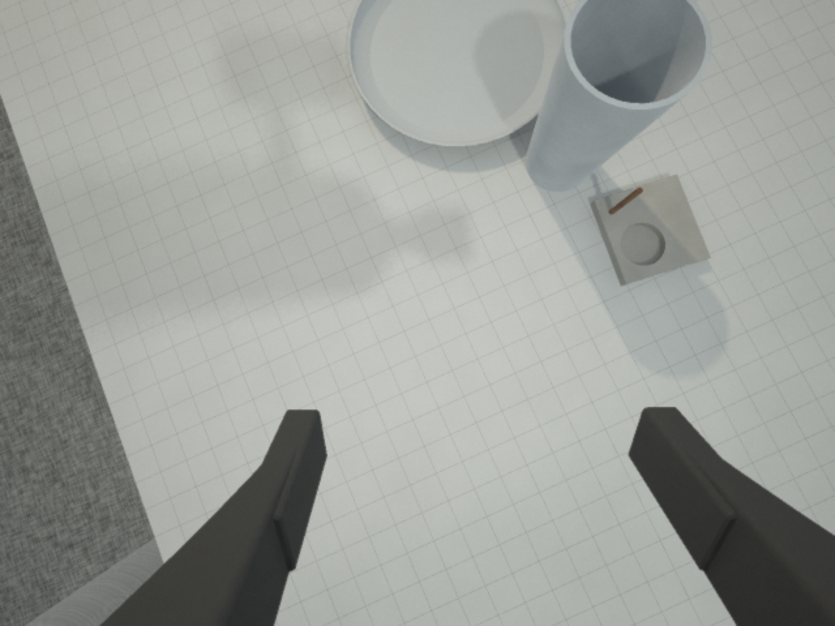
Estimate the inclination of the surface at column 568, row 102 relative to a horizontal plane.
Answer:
85 degrees.
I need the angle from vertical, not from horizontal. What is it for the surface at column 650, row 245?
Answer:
90 degrees.
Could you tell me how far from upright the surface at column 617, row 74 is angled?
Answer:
5 degrees.
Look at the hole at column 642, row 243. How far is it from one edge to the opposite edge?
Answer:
3.2 cm.
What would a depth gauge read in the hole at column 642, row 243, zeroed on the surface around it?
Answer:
0.6 cm.
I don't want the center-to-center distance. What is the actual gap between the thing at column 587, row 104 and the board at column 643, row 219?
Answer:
1.7 cm.
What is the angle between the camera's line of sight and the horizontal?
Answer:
84 degrees.
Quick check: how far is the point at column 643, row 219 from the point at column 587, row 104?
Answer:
12.8 cm.
